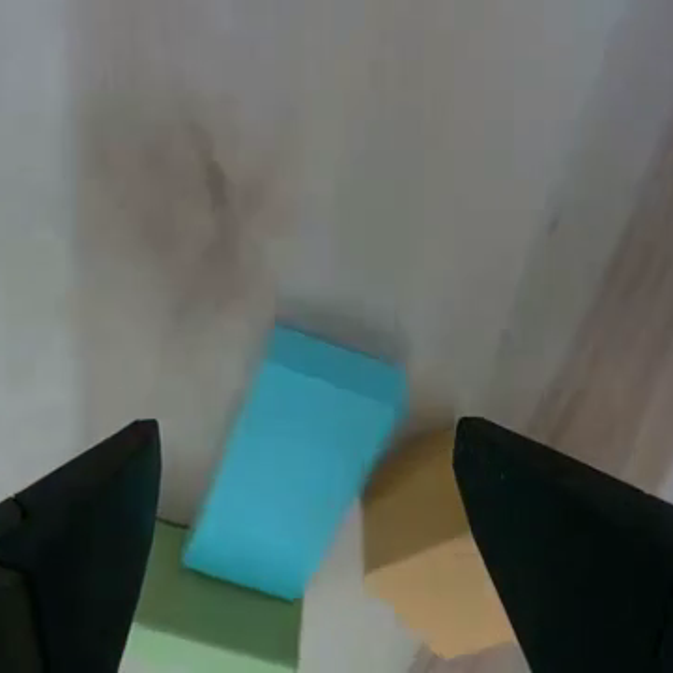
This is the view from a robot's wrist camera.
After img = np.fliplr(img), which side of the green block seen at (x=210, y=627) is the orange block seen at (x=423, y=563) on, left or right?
left
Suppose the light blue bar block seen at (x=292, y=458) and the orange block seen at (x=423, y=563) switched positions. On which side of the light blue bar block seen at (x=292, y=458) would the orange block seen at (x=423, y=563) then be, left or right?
left
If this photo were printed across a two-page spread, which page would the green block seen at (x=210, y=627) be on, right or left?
left
